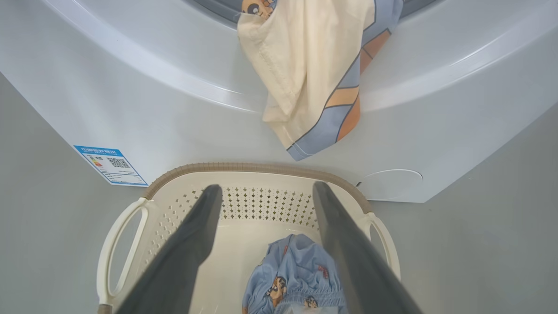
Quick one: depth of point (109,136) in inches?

11.6 in from the camera.

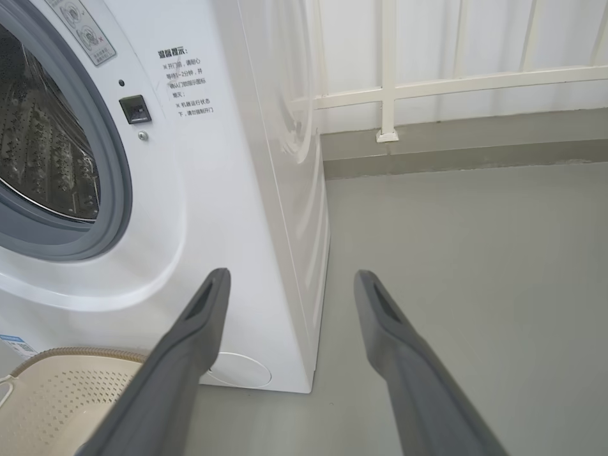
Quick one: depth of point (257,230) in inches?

11.5 in from the camera.

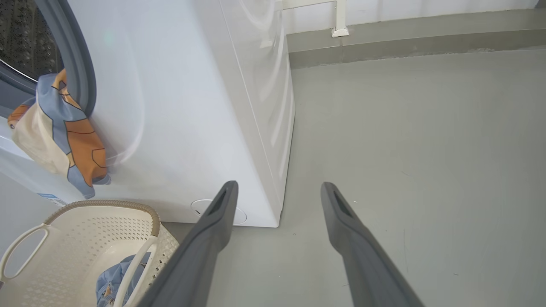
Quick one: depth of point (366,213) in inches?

16.4 in from the camera.

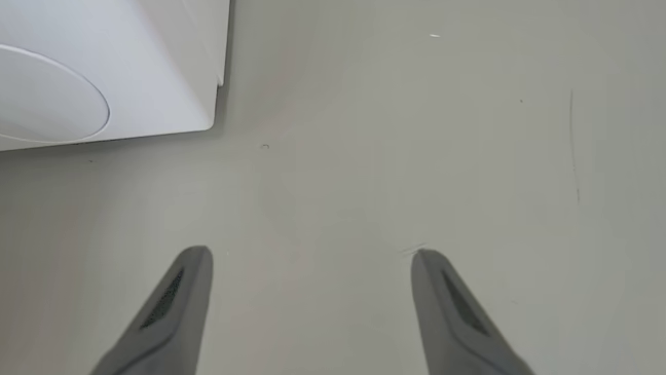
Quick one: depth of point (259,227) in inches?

12.8 in from the camera.

